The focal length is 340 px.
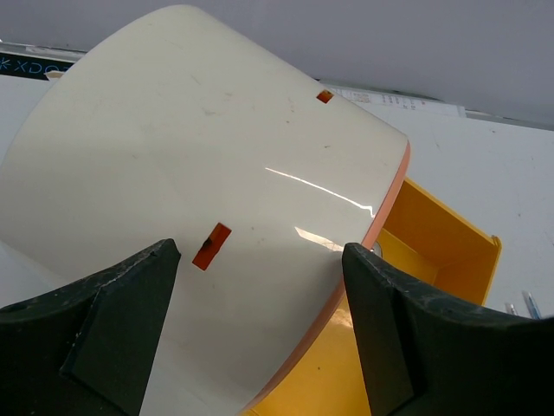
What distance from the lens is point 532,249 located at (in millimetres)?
507

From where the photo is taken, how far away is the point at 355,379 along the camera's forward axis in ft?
0.929

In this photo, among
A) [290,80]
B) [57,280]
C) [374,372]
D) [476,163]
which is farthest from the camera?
[476,163]

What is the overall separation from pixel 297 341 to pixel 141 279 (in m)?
0.071

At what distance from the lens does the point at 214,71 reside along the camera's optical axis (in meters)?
0.180

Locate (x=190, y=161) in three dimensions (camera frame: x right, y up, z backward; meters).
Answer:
(-0.037, 0.023, -0.156)

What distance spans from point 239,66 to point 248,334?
0.458ft

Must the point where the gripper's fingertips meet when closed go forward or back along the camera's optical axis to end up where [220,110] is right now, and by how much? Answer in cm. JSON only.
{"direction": "forward", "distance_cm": 2.0}

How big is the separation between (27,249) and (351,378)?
0.826 ft

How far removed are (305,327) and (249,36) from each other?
1.462 feet

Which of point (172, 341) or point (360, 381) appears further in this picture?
point (360, 381)

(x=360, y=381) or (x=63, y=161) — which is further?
(x=360, y=381)

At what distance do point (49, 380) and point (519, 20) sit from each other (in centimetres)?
62.3

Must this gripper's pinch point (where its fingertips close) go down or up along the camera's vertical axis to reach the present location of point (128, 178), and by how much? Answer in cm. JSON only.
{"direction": "up", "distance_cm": 3.1}

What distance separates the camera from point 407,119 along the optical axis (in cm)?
55.1

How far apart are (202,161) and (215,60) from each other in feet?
0.215

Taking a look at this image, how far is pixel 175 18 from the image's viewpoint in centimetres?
19.4

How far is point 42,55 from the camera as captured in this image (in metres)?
0.448

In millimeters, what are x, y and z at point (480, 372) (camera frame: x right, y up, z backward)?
(35, -26, -55)

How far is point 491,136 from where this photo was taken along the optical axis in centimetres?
58.2

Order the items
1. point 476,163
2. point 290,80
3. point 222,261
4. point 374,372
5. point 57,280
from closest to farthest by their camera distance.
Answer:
point 374,372
point 222,261
point 57,280
point 290,80
point 476,163

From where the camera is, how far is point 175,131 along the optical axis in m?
0.161

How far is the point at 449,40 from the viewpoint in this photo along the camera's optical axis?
0.488 meters

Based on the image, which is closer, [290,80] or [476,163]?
[290,80]

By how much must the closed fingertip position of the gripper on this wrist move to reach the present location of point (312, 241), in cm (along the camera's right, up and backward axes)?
(2.4, 0.4, -0.1)

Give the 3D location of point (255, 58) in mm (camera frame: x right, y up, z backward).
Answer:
(-9, 89, -198)

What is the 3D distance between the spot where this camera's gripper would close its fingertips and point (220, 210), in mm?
24
